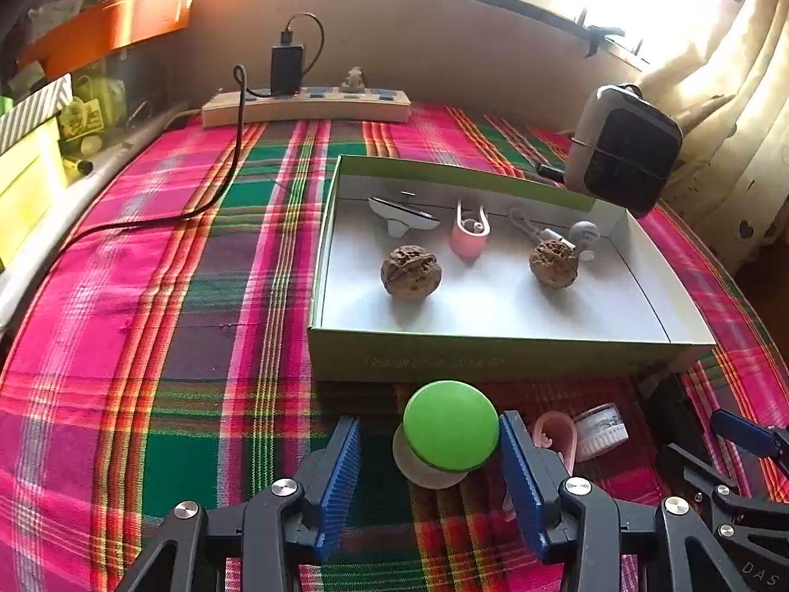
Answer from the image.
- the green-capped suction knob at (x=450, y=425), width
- I'd say 33 mm.
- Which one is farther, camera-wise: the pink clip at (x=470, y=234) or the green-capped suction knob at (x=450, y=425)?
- The pink clip, by depth.
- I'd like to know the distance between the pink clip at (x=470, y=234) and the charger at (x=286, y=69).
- The distance is about 320 mm.
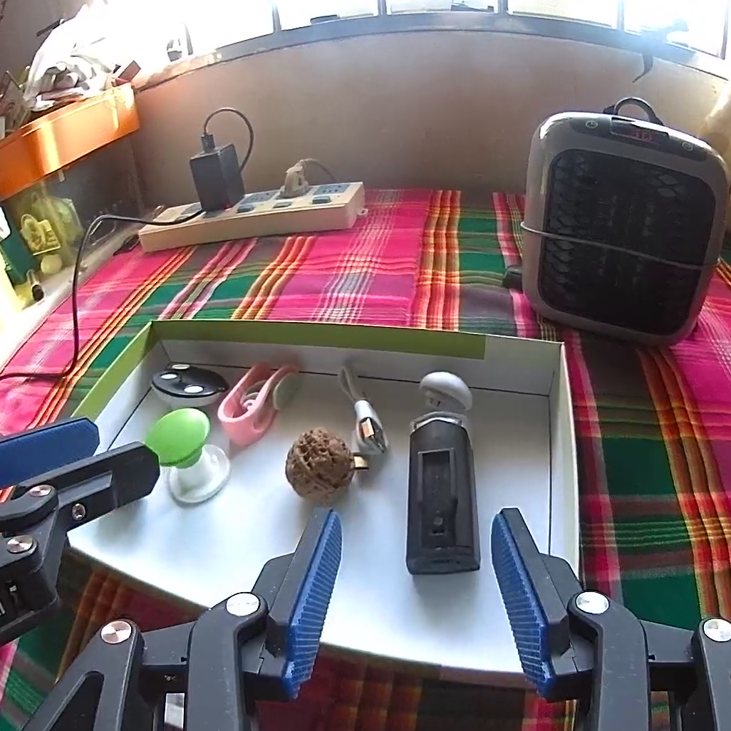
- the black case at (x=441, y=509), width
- I'd say 25 mm.
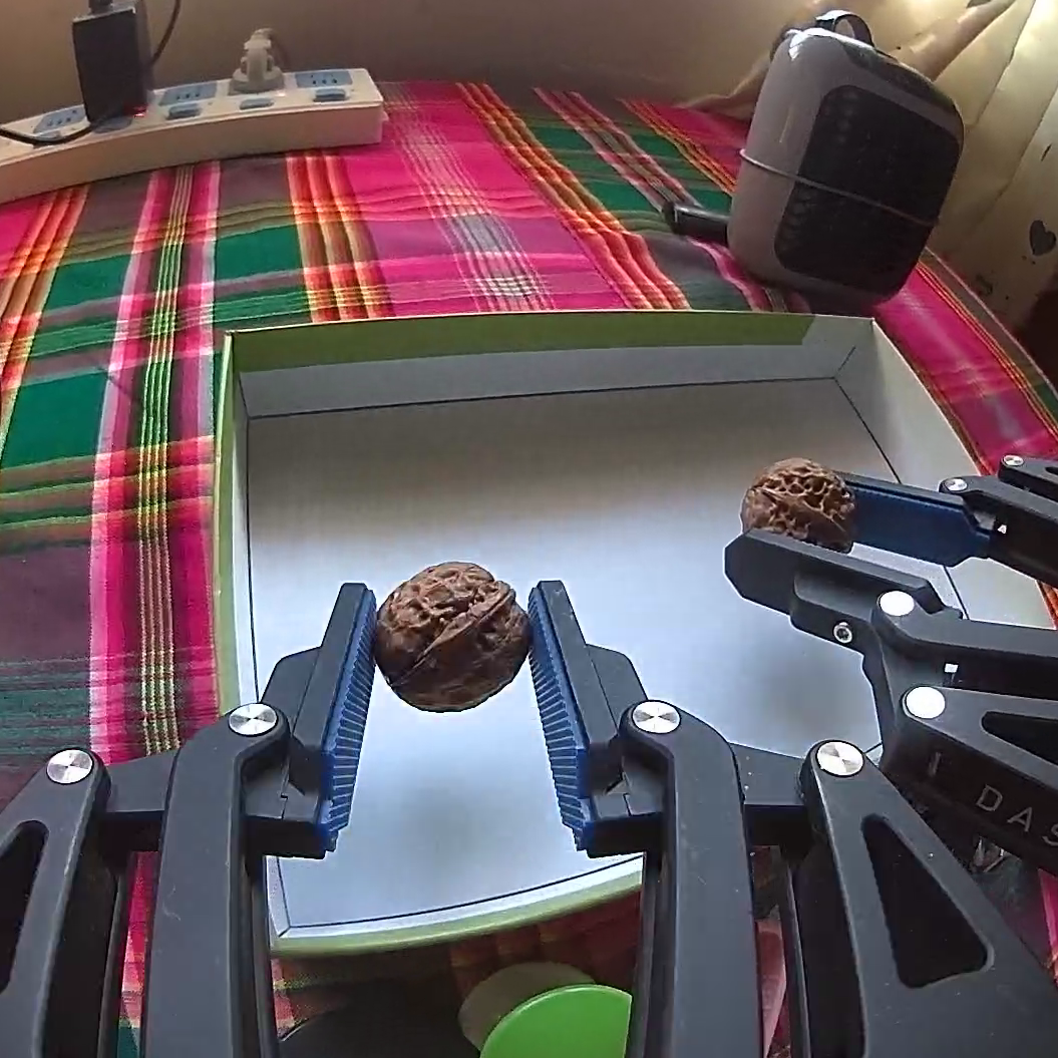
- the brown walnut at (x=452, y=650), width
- I'd say 29 mm.
